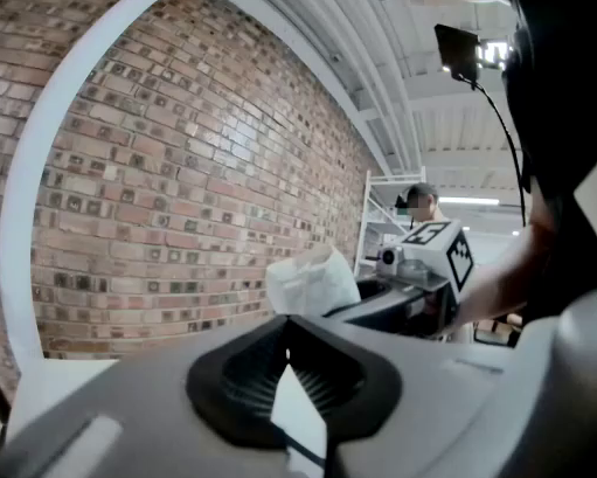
Tell me the distance from the viewpoint to the spot at (x=375, y=239).
1) 2.27 metres
2) 3.53 metres
Answer: 1
How far away does the spot at (x=148, y=185) sit from the point where this was shot?
1) 0.44 metres
2) 0.27 metres
Answer: 1
Judging from the image, how far is the spot at (x=372, y=283) from the spot at (x=375, y=239)?
1) 2.28 metres
2) 11.01 metres
3) 5.01 metres
4) 24.18 metres
Answer: 1
please estimate depth for the spot at (x=328, y=108)
1) 1.23 metres
2) 2.66 metres
Answer: 1
